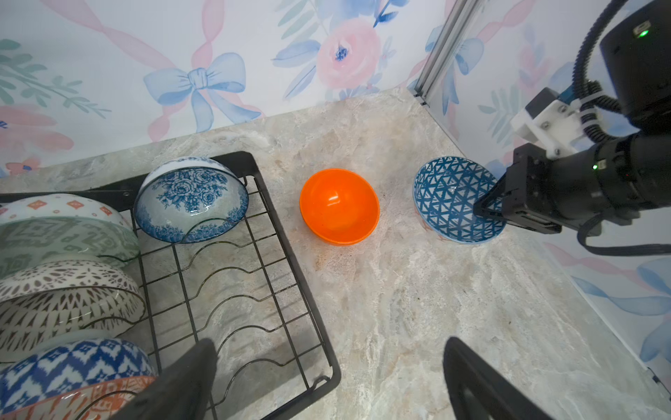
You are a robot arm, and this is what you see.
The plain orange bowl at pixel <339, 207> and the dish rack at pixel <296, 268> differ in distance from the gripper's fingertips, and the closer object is the dish rack.
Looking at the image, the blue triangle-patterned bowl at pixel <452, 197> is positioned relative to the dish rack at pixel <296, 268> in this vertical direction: up.
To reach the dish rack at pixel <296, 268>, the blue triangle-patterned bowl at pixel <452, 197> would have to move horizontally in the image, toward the left.
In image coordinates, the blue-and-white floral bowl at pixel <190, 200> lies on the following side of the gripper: left.
